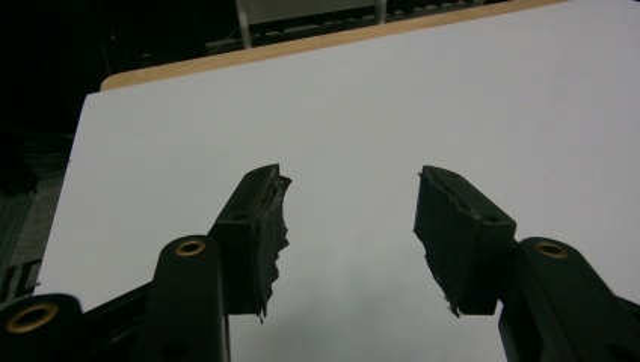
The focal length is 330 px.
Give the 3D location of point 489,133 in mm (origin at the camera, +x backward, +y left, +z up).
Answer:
(-283, -149, 41)

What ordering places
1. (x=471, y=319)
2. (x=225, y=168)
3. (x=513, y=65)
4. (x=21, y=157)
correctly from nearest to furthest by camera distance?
1. (x=471, y=319)
2. (x=225, y=168)
3. (x=513, y=65)
4. (x=21, y=157)

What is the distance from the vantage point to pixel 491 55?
39.6 cm

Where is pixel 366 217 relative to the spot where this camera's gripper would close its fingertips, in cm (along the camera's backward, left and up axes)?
(-10.7, -2.1, -1.8)

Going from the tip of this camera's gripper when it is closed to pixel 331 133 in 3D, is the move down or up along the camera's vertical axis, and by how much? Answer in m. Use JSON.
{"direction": "up", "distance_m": 0.048}

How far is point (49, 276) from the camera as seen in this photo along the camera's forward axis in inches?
7.62

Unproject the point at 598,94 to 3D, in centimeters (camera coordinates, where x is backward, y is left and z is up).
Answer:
(-32.2, -27.8, 8.6)

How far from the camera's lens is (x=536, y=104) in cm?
31.3

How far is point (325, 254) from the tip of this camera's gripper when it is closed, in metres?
0.10

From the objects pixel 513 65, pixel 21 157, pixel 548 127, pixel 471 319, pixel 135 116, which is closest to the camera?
pixel 471 319

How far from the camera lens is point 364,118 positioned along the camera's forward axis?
12.04 inches

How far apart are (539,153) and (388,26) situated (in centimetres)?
36.4

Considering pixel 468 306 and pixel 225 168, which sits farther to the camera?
pixel 225 168

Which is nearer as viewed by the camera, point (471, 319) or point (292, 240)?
point (471, 319)

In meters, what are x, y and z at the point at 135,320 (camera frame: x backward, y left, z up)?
(-0.066, 0.037, -0.029)

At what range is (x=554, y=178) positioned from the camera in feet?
0.79

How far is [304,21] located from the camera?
1972 mm

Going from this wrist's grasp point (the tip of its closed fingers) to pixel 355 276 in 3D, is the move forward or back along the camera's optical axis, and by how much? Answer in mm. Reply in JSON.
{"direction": "forward", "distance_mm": 75}

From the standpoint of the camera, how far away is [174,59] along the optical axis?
67.38 inches

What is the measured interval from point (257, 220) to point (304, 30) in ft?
6.90

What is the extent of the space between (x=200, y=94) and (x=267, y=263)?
31.2 centimetres

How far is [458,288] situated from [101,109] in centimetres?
37.7

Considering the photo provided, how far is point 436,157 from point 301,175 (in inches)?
4.32

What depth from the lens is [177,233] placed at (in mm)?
215

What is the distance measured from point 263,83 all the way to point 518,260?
33.8cm

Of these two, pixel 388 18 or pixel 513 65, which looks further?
pixel 388 18

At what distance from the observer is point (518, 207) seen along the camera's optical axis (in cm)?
22.1
